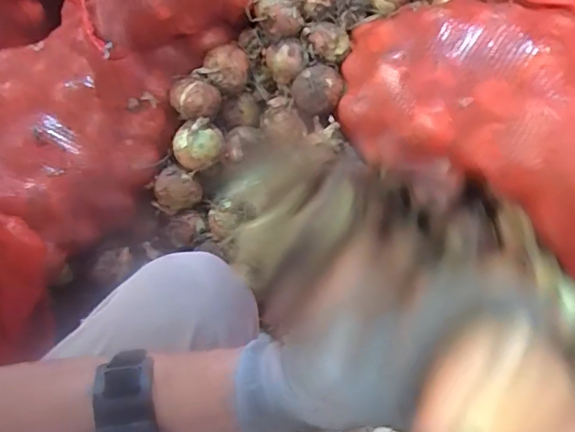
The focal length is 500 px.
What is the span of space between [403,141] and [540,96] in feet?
0.703

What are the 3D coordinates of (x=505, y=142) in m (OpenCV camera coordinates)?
(0.336, -0.113, 0.771)

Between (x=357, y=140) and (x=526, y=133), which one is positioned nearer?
(x=526, y=133)

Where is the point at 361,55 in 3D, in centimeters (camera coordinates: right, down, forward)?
(13.1, -28.5, 89.0)

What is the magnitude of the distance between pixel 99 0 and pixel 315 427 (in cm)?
78.6

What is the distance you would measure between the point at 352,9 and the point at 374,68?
0.165 metres

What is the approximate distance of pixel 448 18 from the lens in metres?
0.822

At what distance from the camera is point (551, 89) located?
2.398 feet

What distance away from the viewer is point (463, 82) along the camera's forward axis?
31.20 inches

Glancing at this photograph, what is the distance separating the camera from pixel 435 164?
849 millimetres

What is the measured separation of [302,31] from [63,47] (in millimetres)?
465

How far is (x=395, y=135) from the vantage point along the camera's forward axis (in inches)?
33.41

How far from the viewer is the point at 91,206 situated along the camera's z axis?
838 millimetres

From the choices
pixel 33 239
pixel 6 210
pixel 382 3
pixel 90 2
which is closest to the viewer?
pixel 33 239

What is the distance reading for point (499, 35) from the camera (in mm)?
778

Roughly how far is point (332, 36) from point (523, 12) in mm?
308

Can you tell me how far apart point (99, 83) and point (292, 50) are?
0.383 metres

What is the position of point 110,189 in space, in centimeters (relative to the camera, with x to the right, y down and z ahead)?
(-30.2, -4.6, 85.5)

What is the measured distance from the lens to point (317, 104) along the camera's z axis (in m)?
0.908

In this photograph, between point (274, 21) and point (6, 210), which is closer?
point (6, 210)

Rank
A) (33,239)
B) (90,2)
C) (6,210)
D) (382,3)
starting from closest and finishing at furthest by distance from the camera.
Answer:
(33,239), (6,210), (90,2), (382,3)

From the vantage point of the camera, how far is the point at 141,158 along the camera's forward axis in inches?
34.99

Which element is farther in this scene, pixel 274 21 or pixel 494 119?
pixel 274 21
